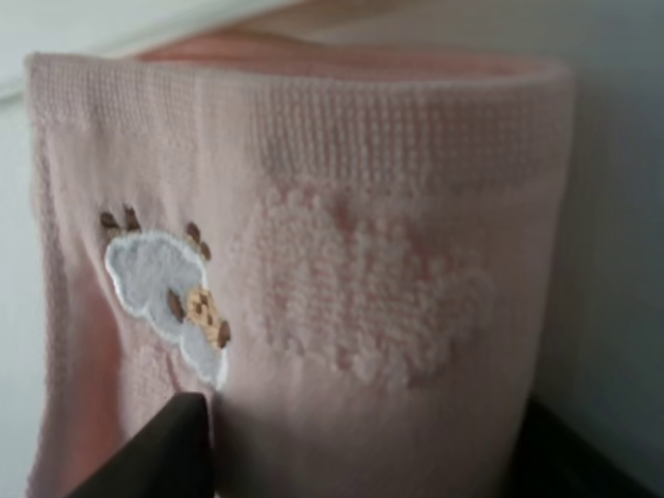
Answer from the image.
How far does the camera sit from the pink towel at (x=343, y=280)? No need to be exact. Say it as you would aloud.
Ninety-one millimetres.

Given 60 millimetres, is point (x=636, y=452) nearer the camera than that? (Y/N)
N.

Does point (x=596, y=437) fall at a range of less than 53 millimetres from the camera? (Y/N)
N.

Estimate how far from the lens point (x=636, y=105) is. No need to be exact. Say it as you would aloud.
Ninety-five millimetres.

